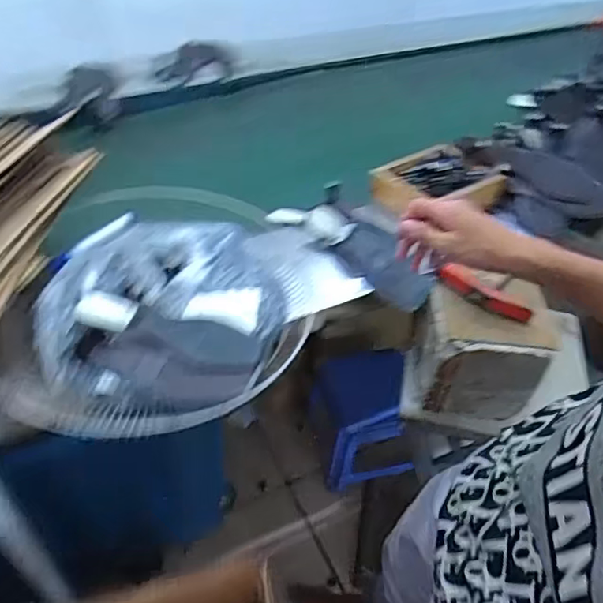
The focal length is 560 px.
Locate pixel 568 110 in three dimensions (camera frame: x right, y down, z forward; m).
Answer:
(0.494, -0.354, 1.044)

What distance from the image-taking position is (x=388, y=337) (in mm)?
1591

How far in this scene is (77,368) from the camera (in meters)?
0.669

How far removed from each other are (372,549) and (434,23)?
5.253ft

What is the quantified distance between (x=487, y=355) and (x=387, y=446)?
33.18 inches

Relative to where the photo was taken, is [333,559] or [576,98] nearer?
[576,98]

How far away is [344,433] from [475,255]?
0.847 m

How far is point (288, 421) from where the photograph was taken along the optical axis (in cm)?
156.1

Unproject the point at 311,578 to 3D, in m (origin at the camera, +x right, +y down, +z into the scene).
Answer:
(0.023, 0.634, 1.294)

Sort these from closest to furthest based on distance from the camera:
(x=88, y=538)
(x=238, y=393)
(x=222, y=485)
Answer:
(x=238, y=393) < (x=88, y=538) < (x=222, y=485)

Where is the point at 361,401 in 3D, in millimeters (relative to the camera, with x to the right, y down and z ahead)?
(171, 282, 1597)

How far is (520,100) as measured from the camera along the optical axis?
1175 mm

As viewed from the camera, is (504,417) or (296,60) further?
(296,60)

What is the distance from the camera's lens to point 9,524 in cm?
72.3

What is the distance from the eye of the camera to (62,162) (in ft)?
2.670

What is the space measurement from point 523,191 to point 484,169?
0.085 m

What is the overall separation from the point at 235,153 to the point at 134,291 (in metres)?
0.757

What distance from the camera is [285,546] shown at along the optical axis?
1.355 meters

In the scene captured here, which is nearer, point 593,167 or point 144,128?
point 593,167

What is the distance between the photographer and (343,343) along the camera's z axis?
5.256 ft

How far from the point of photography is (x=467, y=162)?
1005mm

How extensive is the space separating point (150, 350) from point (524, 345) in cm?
48.2

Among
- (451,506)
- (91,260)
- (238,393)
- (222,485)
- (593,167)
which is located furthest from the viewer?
(222,485)
